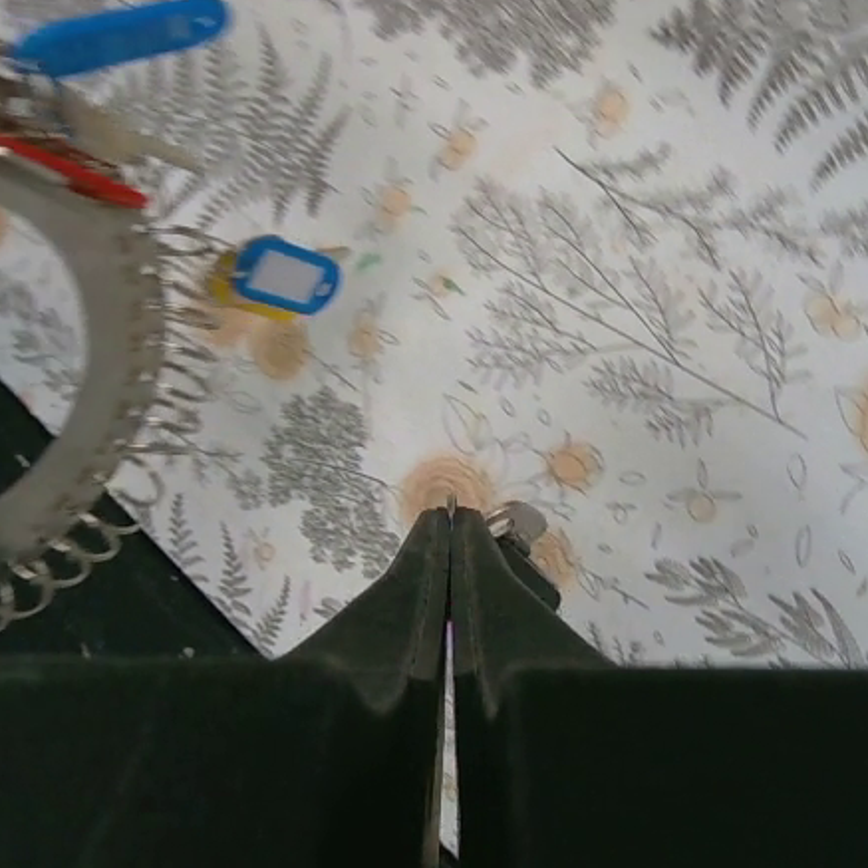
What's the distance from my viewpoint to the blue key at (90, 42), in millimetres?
166 mm.
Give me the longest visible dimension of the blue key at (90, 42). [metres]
0.047 m.
